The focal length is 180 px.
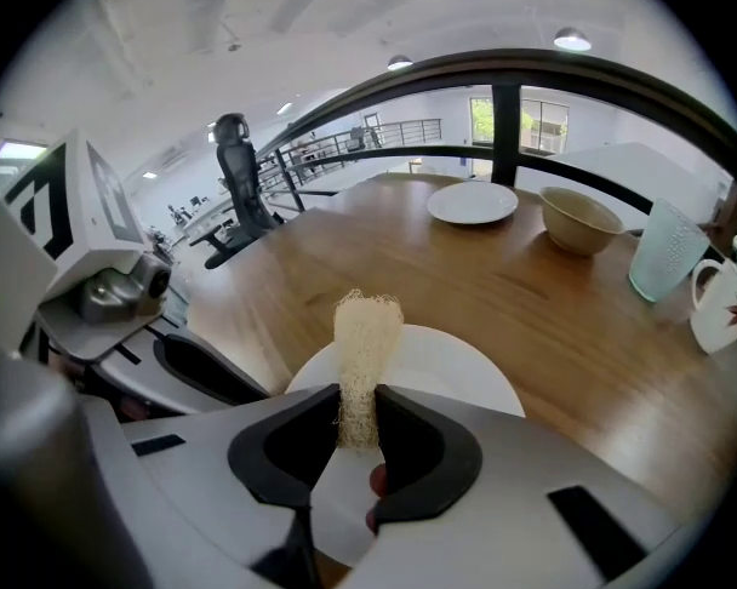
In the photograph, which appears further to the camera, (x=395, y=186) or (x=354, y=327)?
(x=395, y=186)

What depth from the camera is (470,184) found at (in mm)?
272

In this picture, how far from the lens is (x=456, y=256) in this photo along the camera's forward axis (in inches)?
7.32

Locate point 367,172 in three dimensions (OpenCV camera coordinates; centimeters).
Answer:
(-0.2, -244.9, 330.0)

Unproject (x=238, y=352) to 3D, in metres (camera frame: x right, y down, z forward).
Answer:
(-0.137, 0.061, 0.164)

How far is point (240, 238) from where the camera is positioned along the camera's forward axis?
106.4 cm

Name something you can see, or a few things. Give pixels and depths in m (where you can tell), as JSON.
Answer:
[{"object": "tan bowl", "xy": [582, 217]}, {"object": "pale green cup", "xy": [667, 252]}, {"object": "sponge", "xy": [367, 336], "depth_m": 0.112}, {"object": "white mug", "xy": [721, 304]}]

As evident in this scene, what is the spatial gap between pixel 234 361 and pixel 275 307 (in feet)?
0.24

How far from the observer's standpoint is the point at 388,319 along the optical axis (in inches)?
4.70

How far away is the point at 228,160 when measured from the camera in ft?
2.17

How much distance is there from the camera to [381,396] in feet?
0.28

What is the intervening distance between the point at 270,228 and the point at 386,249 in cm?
109.6

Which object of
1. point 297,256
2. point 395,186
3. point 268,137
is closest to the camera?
point 297,256

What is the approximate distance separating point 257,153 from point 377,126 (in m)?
3.36

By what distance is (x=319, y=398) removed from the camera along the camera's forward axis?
0.09 meters

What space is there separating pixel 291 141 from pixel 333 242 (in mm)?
1006

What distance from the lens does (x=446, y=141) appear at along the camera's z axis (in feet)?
11.82

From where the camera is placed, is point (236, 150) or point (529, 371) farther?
point (236, 150)
